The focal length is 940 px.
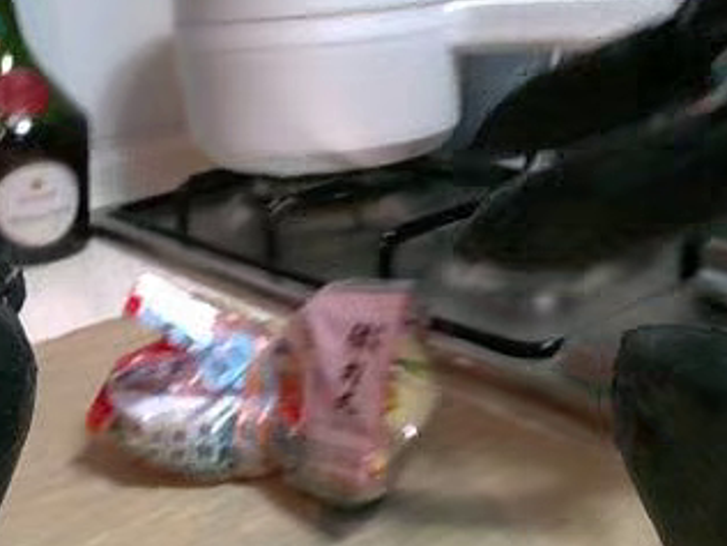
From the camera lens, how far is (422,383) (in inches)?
12.92

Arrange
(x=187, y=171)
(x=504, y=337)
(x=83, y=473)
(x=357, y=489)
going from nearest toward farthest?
(x=357, y=489) → (x=83, y=473) → (x=504, y=337) → (x=187, y=171)

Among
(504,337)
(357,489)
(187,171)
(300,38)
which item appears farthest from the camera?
(187,171)

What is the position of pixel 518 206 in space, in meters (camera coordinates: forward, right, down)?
(0.236, 0.037, -0.016)

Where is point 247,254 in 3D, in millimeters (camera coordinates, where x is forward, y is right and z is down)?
(540, -68, -10)

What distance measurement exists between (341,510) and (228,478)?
0.04 m

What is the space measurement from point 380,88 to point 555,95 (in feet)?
0.87

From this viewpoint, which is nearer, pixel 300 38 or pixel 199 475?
pixel 199 475

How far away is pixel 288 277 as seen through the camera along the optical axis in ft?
1.66

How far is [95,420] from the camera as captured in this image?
1.058 feet

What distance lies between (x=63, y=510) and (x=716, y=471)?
26.8 centimetres

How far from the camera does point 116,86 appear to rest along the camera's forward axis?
0.72 metres

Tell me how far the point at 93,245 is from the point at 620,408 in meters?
0.56

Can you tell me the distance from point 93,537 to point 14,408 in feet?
0.72

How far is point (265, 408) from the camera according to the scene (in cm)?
31.2

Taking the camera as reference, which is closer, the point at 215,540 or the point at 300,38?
the point at 215,540

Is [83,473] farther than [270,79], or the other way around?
[270,79]

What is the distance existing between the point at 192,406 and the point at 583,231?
146mm

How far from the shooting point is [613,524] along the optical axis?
29.7 cm

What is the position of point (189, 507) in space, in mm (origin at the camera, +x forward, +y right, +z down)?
(310, -58, 79)

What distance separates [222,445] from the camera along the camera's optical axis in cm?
31.2

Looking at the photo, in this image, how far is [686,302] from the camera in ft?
1.41

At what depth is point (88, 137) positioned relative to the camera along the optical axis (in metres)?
0.60
